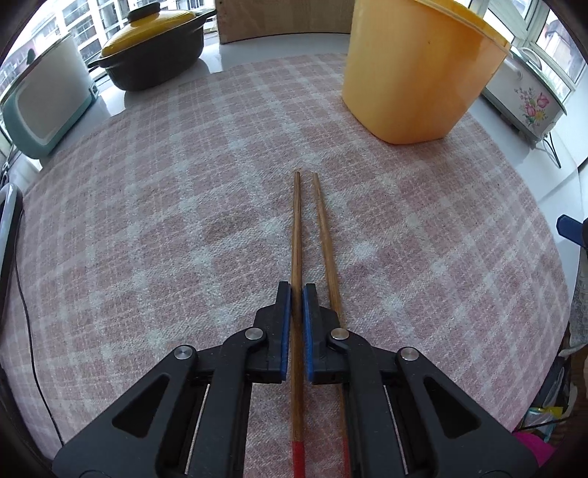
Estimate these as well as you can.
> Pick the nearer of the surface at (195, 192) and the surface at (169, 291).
surface at (169, 291)
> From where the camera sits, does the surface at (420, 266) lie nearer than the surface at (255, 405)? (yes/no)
no
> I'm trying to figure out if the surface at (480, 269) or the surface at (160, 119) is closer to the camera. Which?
surface at (480, 269)
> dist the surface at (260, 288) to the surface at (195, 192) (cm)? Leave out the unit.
8.2
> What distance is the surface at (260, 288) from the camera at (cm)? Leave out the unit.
12.8
